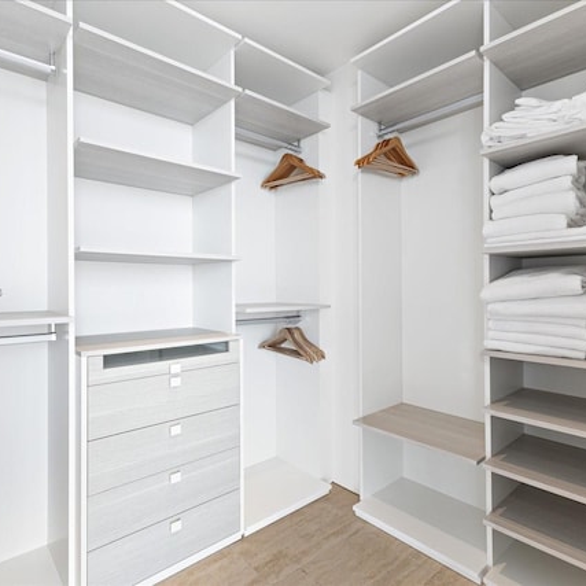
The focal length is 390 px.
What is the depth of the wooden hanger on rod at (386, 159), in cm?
215.6
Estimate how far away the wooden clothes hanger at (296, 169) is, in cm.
243.9
